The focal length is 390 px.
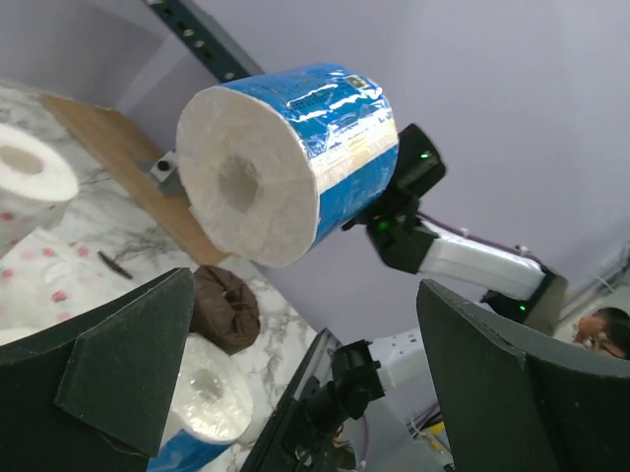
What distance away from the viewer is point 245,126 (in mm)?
197

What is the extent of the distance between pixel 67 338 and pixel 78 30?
0.839m

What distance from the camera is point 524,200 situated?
79.1 centimetres

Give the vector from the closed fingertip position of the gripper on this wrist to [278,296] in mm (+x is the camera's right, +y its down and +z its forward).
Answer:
(-83, 107, 722)

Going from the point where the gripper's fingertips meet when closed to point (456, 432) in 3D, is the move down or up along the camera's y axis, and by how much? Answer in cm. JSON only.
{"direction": "down", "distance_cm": 3.5}

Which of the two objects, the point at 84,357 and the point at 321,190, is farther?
the point at 321,190

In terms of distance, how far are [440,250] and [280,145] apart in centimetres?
28.9

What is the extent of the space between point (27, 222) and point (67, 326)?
33.5 cm

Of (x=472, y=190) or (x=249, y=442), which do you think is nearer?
(x=249, y=442)

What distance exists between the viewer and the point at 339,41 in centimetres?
81.5

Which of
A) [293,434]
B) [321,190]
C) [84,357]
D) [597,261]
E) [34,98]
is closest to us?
[84,357]

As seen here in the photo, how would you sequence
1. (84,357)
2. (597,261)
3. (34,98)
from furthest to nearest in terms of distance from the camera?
1. (597,261)
2. (34,98)
3. (84,357)

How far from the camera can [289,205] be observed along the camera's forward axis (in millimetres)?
203

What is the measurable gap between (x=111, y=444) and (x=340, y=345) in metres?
0.848

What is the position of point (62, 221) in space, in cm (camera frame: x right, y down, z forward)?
(-34.8, -2.6, 52.1)

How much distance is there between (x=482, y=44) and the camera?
0.756 m

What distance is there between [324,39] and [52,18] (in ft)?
1.639

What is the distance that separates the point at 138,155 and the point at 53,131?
17.2 centimetres

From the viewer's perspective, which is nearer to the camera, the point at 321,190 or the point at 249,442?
the point at 321,190

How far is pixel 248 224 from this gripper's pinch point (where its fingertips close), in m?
0.089

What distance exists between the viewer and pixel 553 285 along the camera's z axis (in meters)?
0.497

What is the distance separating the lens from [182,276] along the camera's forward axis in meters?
0.141

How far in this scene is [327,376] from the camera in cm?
75.9

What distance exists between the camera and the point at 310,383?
2.247ft

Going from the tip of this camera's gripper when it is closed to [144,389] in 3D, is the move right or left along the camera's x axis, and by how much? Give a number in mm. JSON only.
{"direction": "left", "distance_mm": 42}

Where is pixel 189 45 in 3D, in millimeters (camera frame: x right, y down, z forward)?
(-199, -303, 594)

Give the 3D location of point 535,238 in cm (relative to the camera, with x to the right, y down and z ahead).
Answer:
(45.6, -0.5, 79.9)
